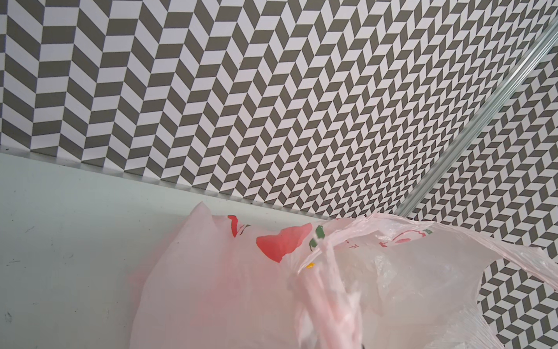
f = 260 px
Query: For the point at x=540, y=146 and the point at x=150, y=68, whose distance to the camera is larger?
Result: point at x=540, y=146
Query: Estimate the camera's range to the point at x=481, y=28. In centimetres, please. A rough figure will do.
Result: 50
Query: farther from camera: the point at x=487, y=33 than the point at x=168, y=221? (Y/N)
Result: Y
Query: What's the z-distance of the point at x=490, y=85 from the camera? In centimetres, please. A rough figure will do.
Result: 60
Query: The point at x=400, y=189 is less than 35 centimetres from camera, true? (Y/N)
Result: N
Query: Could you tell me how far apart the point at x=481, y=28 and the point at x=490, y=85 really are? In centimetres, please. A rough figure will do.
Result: 17
